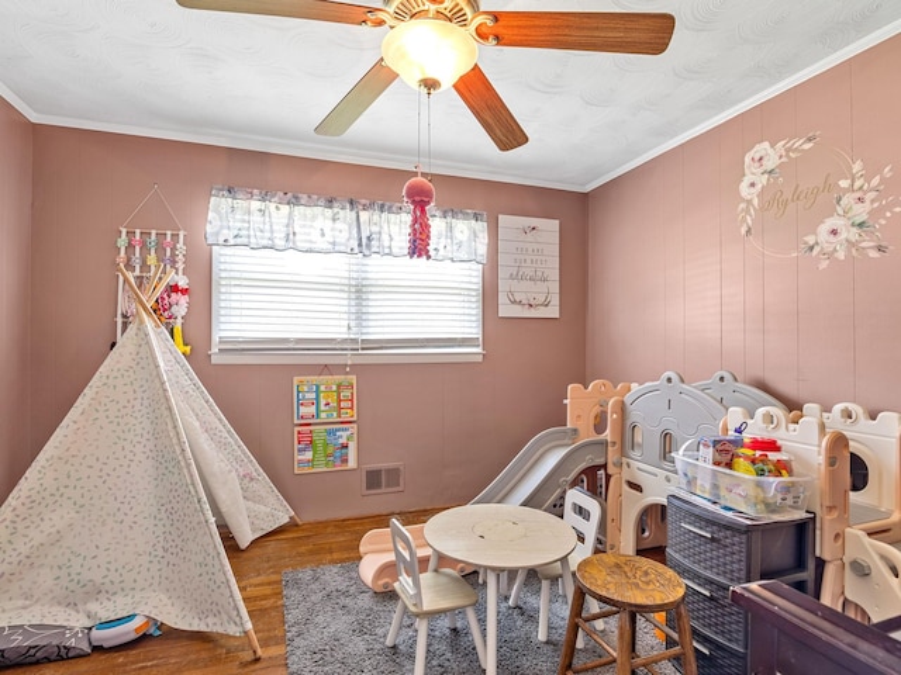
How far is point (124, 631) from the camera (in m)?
1.992
